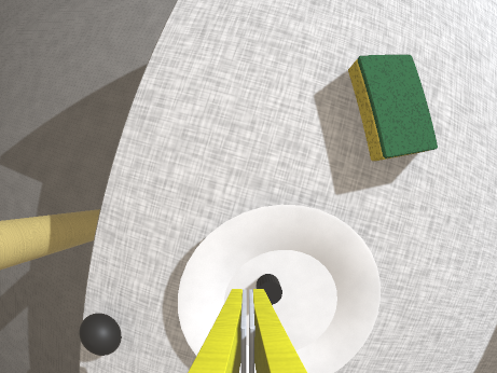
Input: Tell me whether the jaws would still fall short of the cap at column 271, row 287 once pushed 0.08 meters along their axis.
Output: yes
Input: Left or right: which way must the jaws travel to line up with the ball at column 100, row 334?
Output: left
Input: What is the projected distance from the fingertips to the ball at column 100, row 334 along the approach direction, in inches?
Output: roughly 3.8 inches
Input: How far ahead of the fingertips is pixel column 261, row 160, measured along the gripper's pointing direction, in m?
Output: roughly 0.142 meters
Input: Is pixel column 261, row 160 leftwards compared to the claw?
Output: no
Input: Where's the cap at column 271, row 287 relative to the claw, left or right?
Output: right
